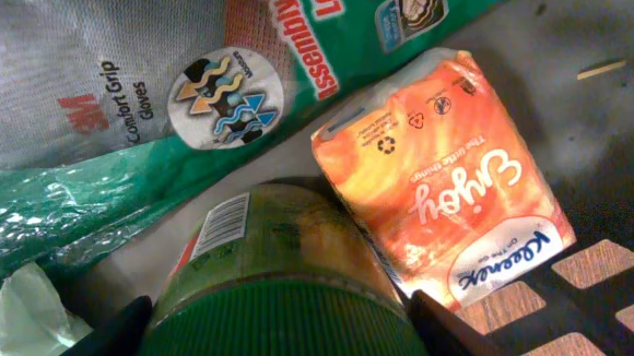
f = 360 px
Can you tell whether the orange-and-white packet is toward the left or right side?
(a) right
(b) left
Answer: a
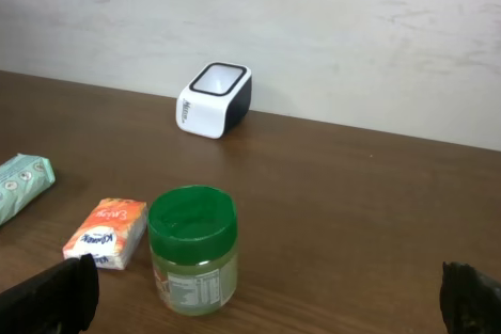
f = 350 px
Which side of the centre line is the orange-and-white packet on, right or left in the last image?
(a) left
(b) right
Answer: a
